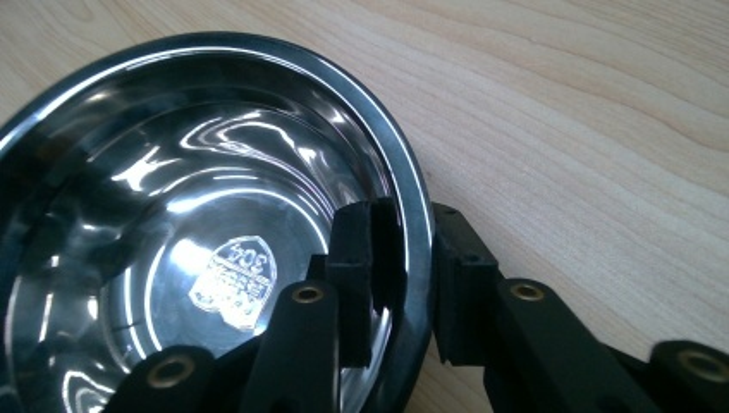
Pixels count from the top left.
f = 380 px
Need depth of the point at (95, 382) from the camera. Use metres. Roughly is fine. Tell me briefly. About 0.10 meters from the camera.
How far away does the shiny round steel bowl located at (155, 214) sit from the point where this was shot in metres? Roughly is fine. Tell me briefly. Depth: 0.13 meters.
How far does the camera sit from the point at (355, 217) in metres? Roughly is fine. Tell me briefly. Around 0.09 meters.
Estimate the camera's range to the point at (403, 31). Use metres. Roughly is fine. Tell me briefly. 0.16 meters, roughly.
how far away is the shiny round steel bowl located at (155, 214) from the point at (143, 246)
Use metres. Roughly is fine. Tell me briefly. Just about 0.01 meters.
